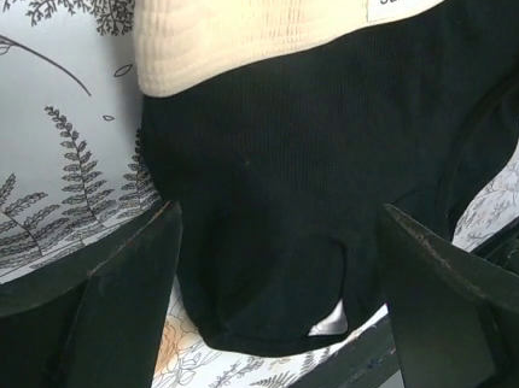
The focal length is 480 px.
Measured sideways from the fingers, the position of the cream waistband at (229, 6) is 1.3 cm to the left.
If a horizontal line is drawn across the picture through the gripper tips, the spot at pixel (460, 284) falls below it.
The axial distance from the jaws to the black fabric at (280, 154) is 3.8 cm.
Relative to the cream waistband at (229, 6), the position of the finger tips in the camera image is lower.
